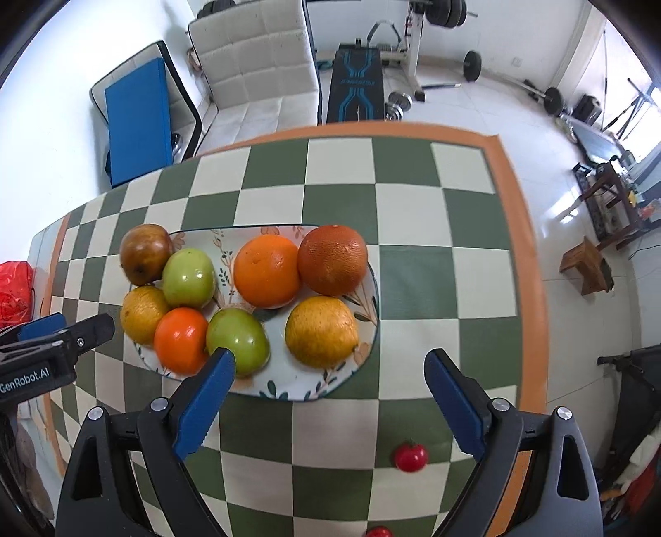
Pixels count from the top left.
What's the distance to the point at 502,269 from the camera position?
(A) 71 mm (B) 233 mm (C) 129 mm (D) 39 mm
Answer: B
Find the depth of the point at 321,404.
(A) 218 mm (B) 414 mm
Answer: A
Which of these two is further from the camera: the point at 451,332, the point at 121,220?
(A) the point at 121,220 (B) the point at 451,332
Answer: A
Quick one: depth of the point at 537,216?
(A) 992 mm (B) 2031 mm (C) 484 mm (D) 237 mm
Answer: A
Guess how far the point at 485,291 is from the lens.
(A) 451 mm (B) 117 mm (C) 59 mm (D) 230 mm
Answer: D
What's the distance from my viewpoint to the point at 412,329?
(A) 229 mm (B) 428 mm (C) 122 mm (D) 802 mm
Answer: A
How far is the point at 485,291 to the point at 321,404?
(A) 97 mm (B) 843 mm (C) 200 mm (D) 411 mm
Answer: C
